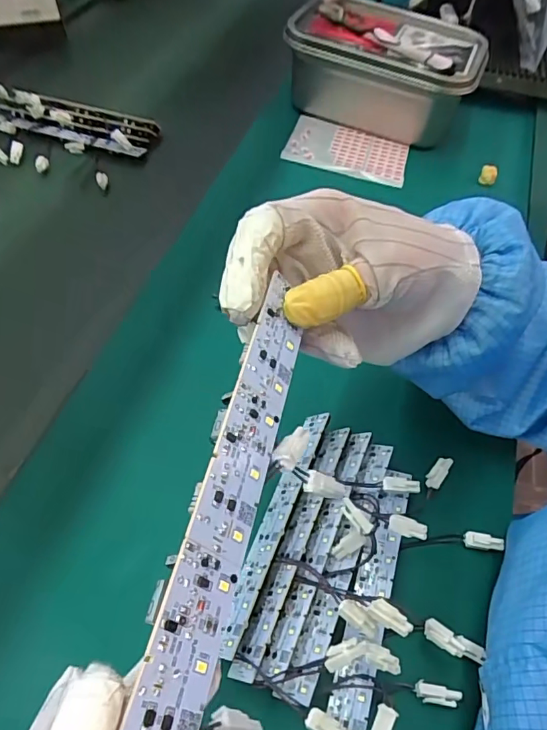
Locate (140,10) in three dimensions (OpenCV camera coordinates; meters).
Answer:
(-0.220, -0.579, 0.930)

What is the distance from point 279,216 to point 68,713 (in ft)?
0.64

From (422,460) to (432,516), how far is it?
0.04m

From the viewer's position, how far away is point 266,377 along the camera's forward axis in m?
0.20

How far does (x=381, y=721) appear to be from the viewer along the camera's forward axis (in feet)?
0.86

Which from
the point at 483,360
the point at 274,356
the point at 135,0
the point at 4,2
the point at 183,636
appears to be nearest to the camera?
the point at 183,636

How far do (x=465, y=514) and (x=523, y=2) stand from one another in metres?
0.77

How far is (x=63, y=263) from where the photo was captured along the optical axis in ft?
1.67

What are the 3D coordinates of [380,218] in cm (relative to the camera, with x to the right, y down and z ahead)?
(4.9, -6.6, 24.0)

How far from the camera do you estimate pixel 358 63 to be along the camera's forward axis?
2.121ft

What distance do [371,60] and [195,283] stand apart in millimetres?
369

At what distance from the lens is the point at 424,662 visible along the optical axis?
0.29 m

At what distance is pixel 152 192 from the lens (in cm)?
63.5

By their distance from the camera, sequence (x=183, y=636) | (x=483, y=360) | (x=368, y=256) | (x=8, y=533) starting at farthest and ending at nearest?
(x=8, y=533) > (x=483, y=360) > (x=368, y=256) > (x=183, y=636)

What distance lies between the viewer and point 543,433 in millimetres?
373

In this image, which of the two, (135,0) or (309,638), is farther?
(135,0)

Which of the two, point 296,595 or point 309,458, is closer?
point 296,595

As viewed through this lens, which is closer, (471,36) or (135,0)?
(471,36)

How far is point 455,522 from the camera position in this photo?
35.1cm

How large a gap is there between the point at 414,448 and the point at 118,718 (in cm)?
30.5

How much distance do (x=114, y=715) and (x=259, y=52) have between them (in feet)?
3.52

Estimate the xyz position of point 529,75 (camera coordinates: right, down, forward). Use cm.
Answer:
(36.2, -40.1, 76.3)

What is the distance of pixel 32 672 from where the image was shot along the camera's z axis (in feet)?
0.94
